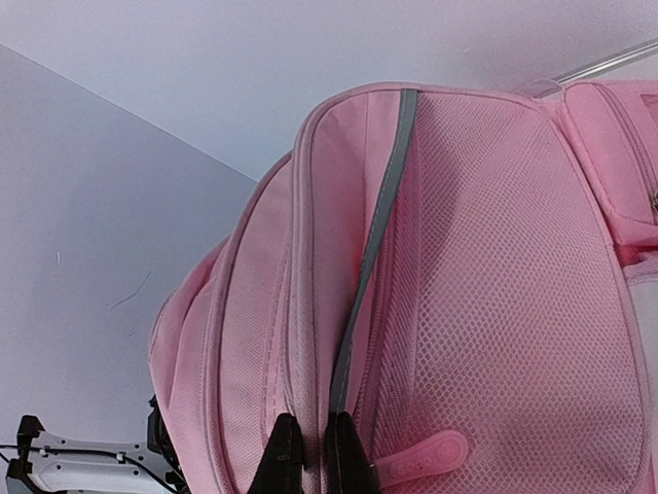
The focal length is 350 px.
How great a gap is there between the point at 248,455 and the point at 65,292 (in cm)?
69.3

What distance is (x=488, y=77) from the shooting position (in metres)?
0.43

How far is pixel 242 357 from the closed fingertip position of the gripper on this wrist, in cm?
3.7

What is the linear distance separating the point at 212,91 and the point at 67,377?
63.6cm

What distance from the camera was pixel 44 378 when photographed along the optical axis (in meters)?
0.52

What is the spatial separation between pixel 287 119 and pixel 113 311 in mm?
523

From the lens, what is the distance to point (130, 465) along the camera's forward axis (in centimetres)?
28.9

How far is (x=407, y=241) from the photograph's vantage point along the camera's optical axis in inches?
6.69

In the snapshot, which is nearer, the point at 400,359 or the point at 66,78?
the point at 400,359

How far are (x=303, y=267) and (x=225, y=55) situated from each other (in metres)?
0.54

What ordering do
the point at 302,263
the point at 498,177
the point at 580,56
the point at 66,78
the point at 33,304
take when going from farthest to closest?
the point at 66,78, the point at 33,304, the point at 580,56, the point at 498,177, the point at 302,263

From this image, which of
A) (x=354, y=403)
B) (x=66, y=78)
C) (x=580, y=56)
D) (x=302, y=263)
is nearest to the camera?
(x=302, y=263)

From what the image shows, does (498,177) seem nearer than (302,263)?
No

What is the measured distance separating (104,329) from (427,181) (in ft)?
2.29

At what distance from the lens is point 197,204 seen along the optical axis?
2.611 ft

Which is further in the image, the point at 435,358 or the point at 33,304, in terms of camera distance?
the point at 33,304

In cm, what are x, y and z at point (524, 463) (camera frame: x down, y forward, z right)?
(9.1, 11.3, 8.6)

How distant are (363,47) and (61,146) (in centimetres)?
65.3

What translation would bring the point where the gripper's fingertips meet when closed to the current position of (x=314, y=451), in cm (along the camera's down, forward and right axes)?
(0.1, -1.3, -0.4)

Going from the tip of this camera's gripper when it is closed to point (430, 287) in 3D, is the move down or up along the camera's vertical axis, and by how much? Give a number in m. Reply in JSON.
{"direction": "up", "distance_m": 0.033}

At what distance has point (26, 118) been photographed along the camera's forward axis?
0.56 m

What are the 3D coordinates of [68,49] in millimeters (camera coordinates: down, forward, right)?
(-417, 533, -534)

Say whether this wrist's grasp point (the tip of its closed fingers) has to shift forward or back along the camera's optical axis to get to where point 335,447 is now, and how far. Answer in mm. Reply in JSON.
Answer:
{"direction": "back", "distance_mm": 20}

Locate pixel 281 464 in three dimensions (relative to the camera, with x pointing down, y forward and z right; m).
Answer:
(0.047, 0.066, -0.009)

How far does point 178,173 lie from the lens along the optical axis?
0.78 meters

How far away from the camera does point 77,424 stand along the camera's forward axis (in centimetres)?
54.2

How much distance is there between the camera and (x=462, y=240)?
16.9cm
